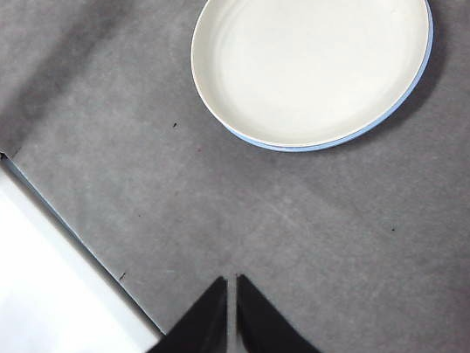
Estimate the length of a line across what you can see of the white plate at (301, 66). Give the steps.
Physical span ~ 19.7 cm
Edges: (192, 68), (424, 68)
Apparent span = 424 - 192 = 232 px
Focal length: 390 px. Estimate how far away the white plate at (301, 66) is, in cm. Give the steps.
Distance from the camera = focal length * physical span / apparent span = 390 * 19.7 / 232 = 33.1 cm
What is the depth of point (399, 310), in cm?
28.6
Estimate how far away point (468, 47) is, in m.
0.318
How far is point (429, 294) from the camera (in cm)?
28.2
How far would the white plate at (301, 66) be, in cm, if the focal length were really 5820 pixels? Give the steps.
Distance from the camera = focal length * physical span / apparent span = 5820 * 19.7 / 232 = 494.2 cm
